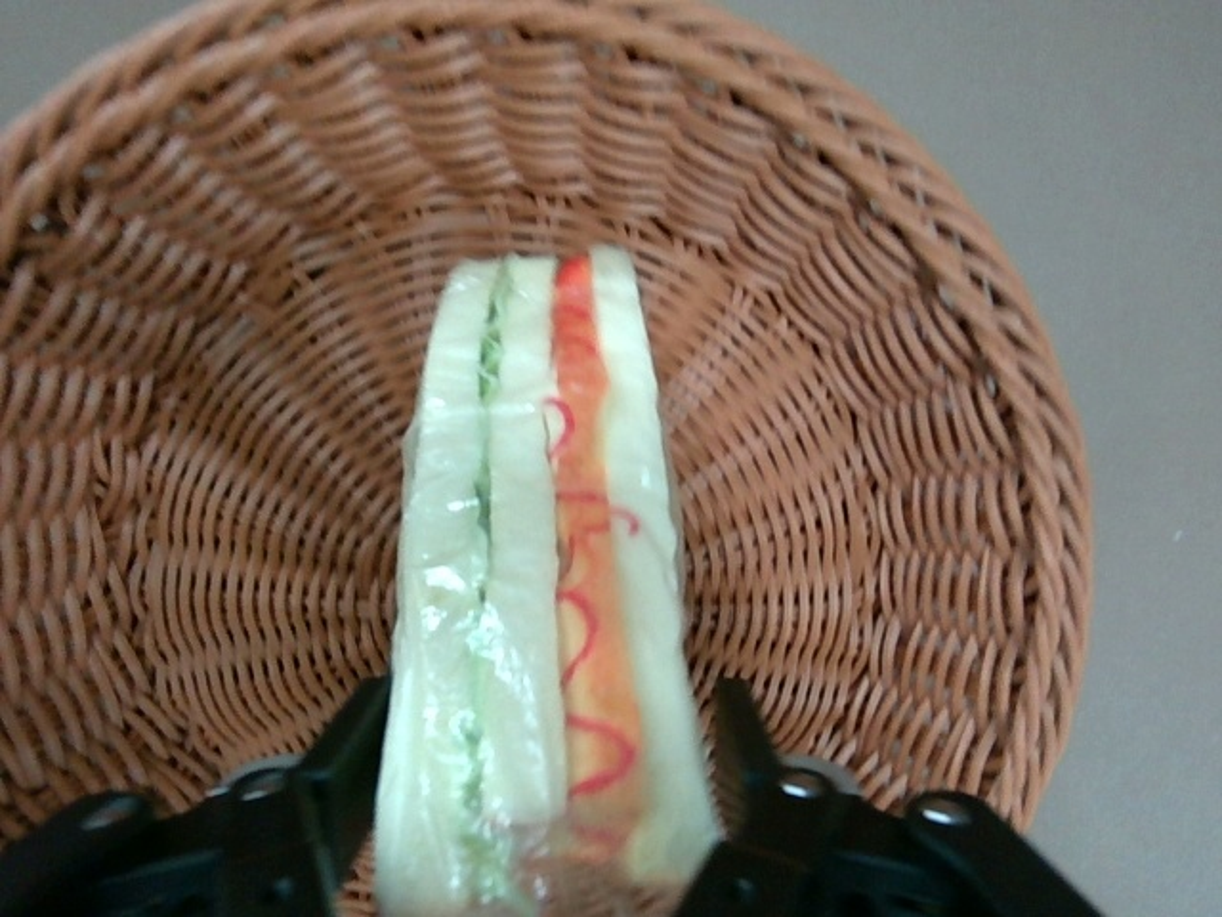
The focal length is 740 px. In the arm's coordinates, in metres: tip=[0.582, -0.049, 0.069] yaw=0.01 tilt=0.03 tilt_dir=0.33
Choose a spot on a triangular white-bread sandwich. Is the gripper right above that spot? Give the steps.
Triangular white-bread sandwich: pixel (543, 631)
Where the gripper would land: (561, 705)
Offset right in the image: about -0.001 m
Offset up in the image: about 0.031 m
Image right, in the arm's axes = (cos(yaw), sin(yaw)) = (cos(0.01), sin(0.01)) = (1.000, 0.010)
Image up, in the arm's axes = (-sin(yaw), cos(yaw)) = (-0.010, 1.000)
Move = offset right * image right + offset up * image up = -0.001 * (1.000, 0.010) + 0.031 * (-0.010, 1.000) = (-0.001, 0.031) m
New position = tip + move = (0.582, -0.049) + (-0.001, 0.031) = (0.581, -0.018) m
Distance to move = sqrt((-0.001)^2 + 0.031^2) = 0.031 m
Lined up (within 0.02 m)? 0.031 >= 0.02, so no
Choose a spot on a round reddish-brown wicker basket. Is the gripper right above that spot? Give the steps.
Round reddish-brown wicker basket: pixel (860, 442)
Where the gripper would land: (561, 705)
Offset right in the image: about 0.085 m
Offset up in the image: about 0.051 m
Image right, in the arm's axes = (cos(yaw), sin(yaw)) = (cos(0.01), sin(0.01)) = (1.000, 0.010)
Image up, in the arm's axes = (-sin(yaw), cos(yaw)) = (-0.010, 1.000)
Move = offset right * image right + offset up * image up = 0.085 * (1.000, 0.010) + 0.051 * (-0.010, 1.000) = (0.084, 0.052) m
New position = tip + move = (0.582, -0.049) + (0.084, 0.052) = (0.666, 0.003) m
Distance to move = sqrt(0.084^2 + 0.052^2) = 0.099 m
Lined up (within 0.02 m)? 0.099 >= 0.02, so no
